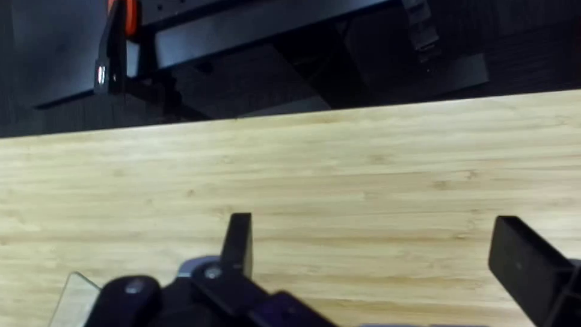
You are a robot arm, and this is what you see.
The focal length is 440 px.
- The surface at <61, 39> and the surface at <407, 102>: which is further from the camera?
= surface at <407, 102>
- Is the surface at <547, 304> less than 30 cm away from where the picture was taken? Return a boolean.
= True
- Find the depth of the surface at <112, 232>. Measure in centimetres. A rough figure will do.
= 40
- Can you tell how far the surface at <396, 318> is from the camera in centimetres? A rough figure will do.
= 32
